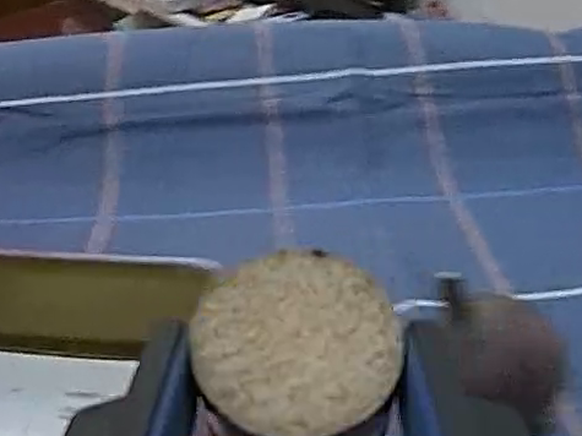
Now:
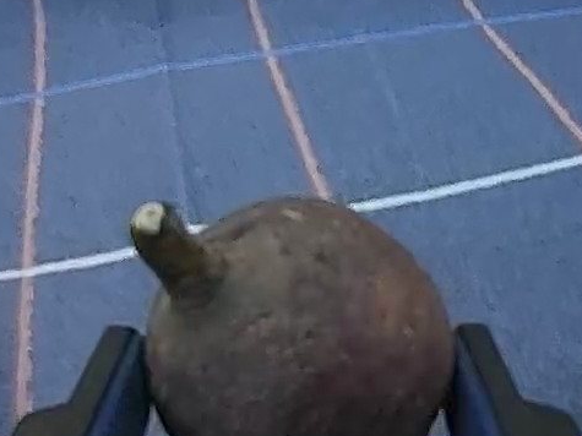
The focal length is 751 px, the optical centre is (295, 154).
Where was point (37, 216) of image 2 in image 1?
hidden
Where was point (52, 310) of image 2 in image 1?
hidden
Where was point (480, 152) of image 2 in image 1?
out of view
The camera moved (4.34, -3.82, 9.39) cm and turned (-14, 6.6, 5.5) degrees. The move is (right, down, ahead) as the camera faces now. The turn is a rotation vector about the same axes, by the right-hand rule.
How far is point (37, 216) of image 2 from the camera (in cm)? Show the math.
In image 1: hidden, so can't triangulate
Depth ≈ 21.9 cm
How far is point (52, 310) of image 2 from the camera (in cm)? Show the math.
In image 1: hidden, so can't triangulate
Depth ≈ 19.0 cm
